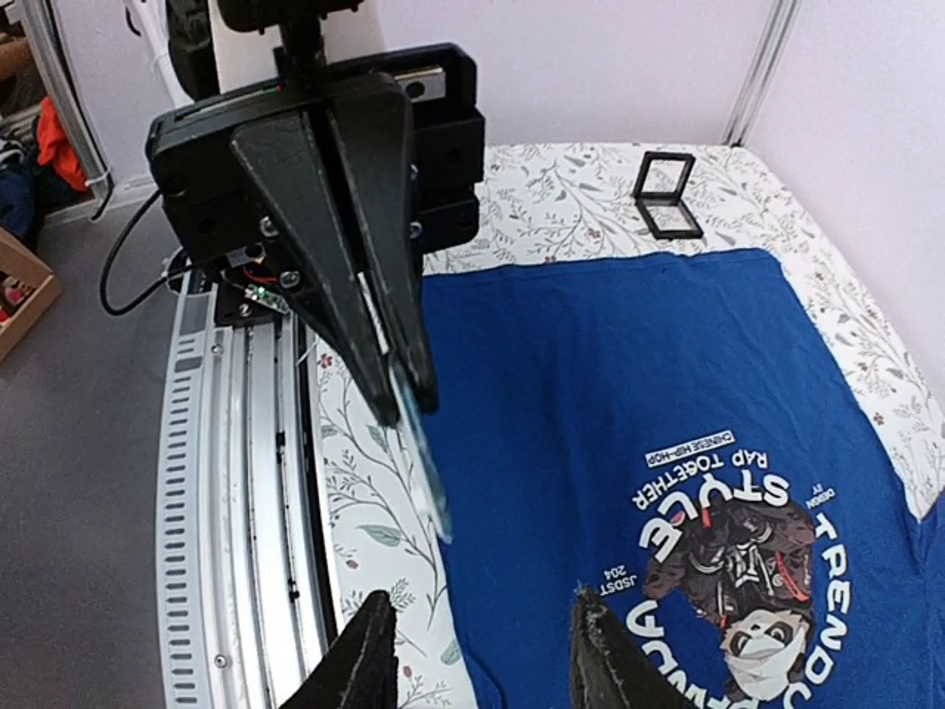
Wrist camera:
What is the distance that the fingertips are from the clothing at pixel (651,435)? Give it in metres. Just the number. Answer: 0.348
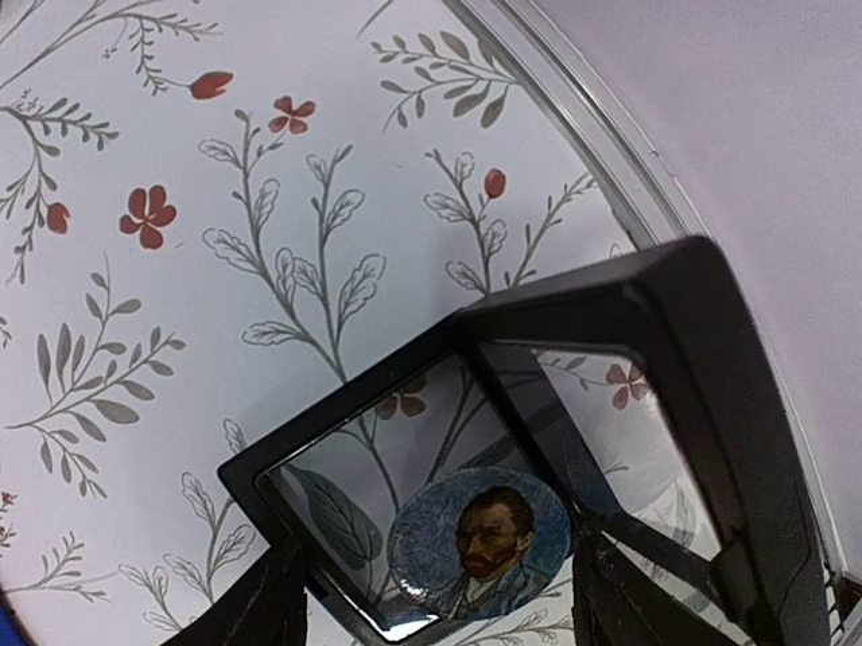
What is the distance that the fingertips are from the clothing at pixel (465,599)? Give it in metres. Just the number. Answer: 0.015
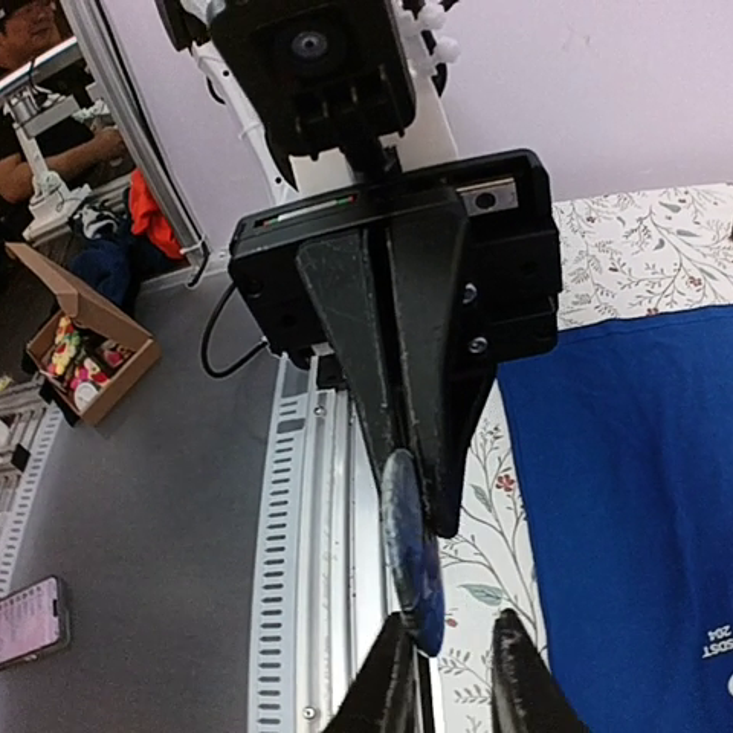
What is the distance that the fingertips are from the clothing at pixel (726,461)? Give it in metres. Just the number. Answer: 0.369
